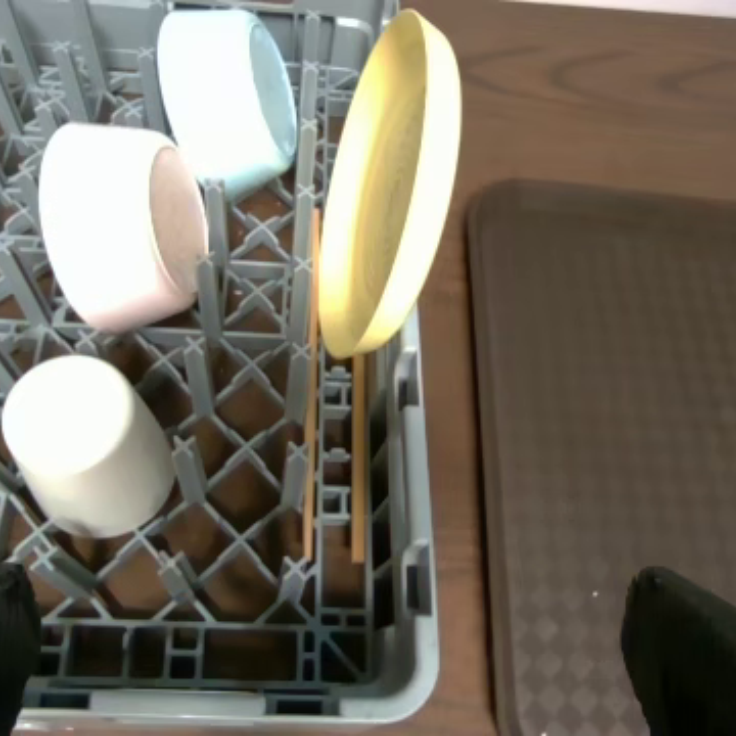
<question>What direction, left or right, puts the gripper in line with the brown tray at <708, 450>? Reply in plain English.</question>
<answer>It's right for the brown tray at <708, 450>.</answer>
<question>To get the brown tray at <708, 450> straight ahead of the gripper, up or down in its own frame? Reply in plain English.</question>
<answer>Move down.</answer>
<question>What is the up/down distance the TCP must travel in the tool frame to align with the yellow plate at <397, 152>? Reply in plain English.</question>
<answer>A correction of 1.5 centimetres up.</answer>
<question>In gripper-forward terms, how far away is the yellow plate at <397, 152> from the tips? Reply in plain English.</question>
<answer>Looks like 33.5 centimetres.</answer>
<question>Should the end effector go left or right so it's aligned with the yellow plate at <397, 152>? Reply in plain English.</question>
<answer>For the yellow plate at <397, 152>, it's right.</answer>
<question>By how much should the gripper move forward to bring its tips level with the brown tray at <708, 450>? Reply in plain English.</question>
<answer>29.4 centimetres more.</answer>
